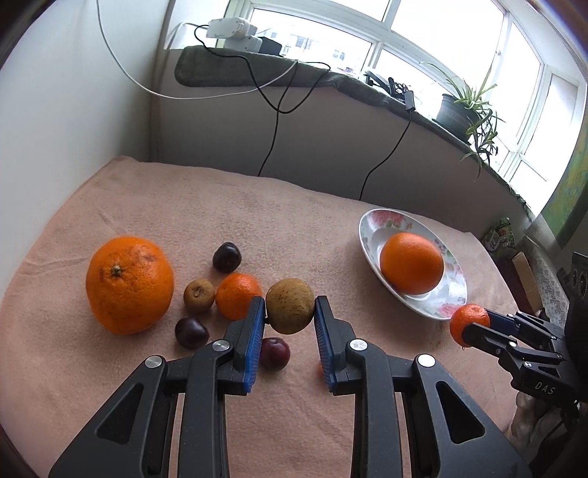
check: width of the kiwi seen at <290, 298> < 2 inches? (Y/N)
Y
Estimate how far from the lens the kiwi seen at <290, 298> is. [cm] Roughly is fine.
11 centimeters
